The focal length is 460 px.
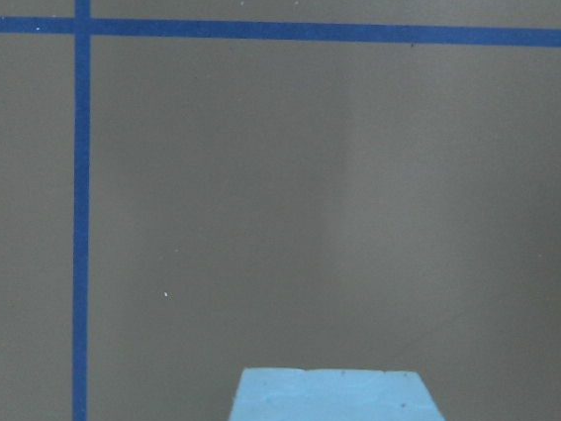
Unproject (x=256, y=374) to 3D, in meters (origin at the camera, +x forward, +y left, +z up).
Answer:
(0.158, 0.008, -0.057)

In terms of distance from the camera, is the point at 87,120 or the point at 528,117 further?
the point at 87,120

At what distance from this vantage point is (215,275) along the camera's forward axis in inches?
11.38

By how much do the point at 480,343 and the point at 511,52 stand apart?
0.174 metres

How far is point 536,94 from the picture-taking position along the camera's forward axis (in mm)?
259

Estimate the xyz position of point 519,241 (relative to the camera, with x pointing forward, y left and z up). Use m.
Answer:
(0.268, -0.143, -0.018)

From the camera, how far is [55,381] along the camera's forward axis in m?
0.307

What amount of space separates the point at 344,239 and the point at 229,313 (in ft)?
0.285

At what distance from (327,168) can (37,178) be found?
7.25 inches

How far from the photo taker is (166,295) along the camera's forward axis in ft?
0.963

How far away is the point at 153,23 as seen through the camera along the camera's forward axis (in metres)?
0.276

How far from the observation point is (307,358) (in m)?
0.289

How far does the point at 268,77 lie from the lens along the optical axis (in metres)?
0.273

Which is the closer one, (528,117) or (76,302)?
(528,117)

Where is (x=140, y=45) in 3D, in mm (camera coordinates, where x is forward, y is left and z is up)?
(279, 85, 101)

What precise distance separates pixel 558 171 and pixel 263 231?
0.583 feet

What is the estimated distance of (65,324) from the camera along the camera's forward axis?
30.2 cm

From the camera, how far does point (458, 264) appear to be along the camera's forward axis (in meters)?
0.274

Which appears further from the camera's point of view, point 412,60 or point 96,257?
point 96,257

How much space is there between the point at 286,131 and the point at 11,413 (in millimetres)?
264

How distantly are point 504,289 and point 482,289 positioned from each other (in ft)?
0.042
